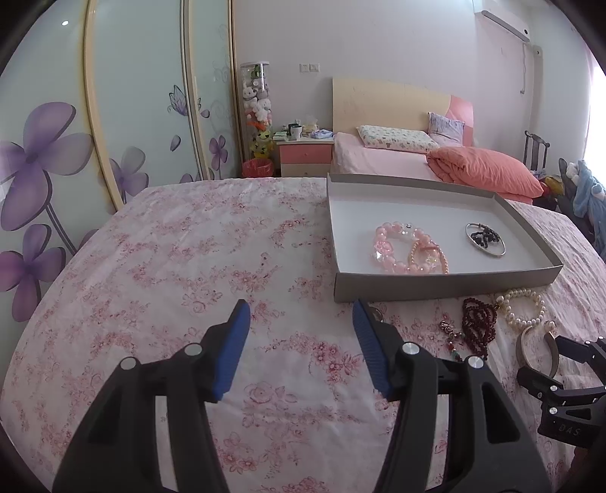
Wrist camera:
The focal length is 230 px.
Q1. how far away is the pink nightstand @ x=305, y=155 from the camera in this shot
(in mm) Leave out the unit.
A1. 1822

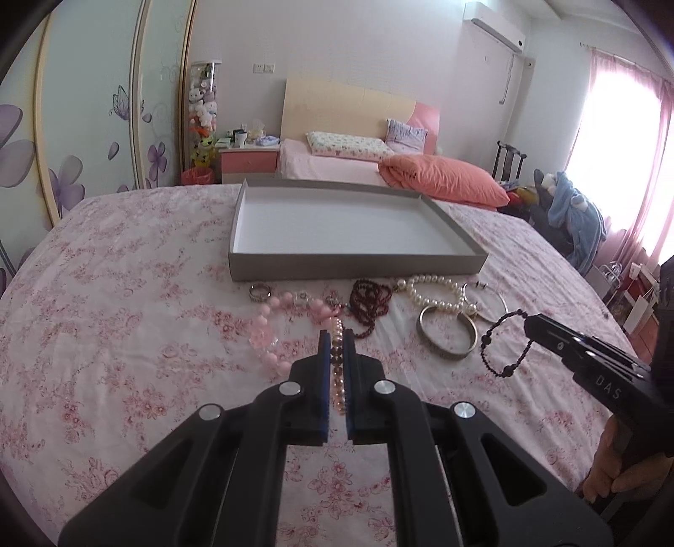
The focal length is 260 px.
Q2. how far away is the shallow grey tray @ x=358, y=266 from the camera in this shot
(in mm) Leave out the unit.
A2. 268

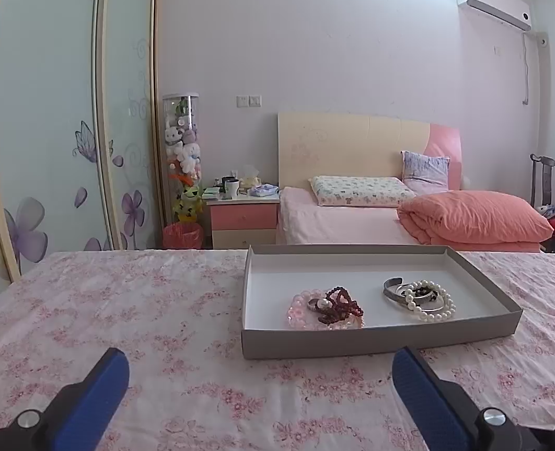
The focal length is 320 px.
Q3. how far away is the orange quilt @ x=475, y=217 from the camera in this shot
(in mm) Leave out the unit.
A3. 1187

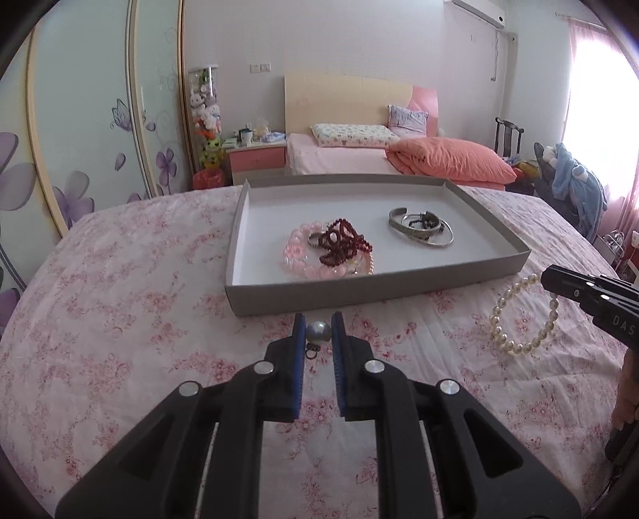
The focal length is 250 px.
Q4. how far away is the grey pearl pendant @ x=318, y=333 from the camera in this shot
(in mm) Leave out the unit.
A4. 115

